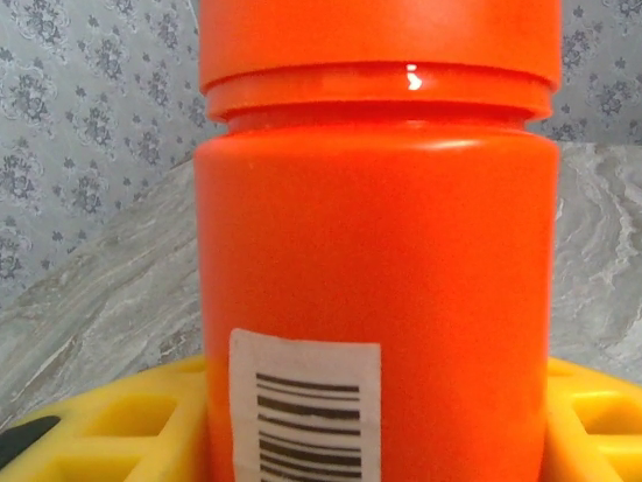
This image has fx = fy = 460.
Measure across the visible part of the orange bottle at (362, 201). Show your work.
Physical size ≈ 4.4 cm
Opposite edges: (197, 201), (555, 201)
Size in the image = 555 - 197 = 358 px
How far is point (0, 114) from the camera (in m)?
0.47
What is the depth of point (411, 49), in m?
0.04
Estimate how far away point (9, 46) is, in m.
0.47
